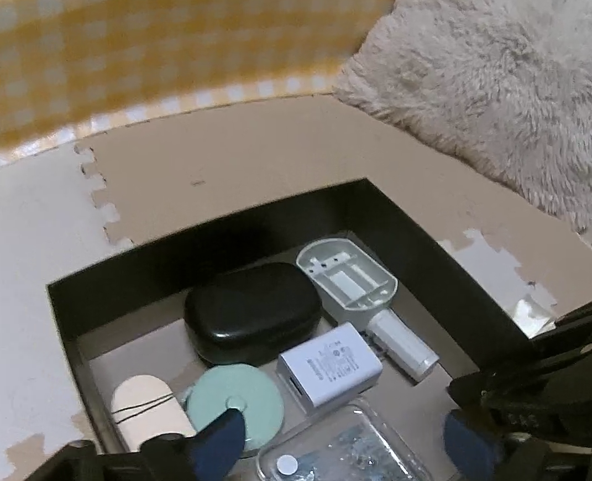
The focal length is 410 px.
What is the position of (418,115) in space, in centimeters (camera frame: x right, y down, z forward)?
(13.8, -15.2, 45.6)

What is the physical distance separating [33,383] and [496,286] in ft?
1.145

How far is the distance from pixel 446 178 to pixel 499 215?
0.070 meters

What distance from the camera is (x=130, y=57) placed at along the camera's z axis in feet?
1.164

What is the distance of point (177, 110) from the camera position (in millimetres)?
434

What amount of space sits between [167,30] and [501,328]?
380mm

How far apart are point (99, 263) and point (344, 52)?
0.444 meters

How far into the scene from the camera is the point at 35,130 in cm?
35.2

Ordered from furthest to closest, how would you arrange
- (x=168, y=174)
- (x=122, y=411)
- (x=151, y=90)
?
(x=151, y=90) > (x=168, y=174) > (x=122, y=411)

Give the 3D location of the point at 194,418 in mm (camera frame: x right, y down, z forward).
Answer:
(-53, 86, 188)

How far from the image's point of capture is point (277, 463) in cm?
17.4

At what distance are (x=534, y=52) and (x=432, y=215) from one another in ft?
0.738

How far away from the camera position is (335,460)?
0.622 feet

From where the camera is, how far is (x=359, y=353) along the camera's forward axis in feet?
0.714

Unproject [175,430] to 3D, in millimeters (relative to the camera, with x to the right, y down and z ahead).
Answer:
(-61, 89, 180)

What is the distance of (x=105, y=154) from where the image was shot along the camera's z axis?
0.367 metres

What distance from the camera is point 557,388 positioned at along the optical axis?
125mm

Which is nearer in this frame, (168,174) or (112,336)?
(112,336)

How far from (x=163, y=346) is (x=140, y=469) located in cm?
15.0

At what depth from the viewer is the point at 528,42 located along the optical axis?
1.169 feet

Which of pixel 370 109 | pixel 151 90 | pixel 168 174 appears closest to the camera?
pixel 168 174

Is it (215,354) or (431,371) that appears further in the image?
(431,371)

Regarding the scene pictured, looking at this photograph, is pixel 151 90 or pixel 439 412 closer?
pixel 439 412
